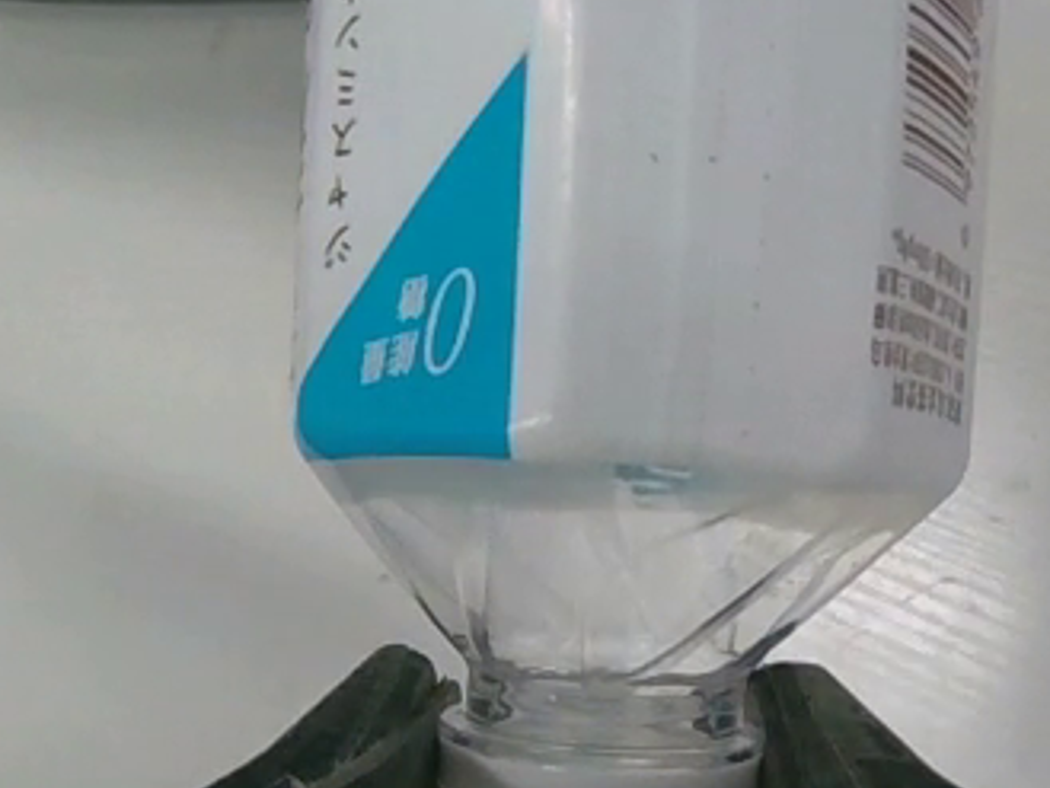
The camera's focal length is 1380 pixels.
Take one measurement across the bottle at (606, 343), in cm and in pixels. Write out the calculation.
Physical size ≈ 5.5 cm
Opposite edges: (301, 328), (967, 362)
Apparent size = √((967 - 301)² + (362 - 328)²) = 667 px
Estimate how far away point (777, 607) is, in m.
0.118
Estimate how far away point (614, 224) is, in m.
0.100
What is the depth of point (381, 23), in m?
0.105
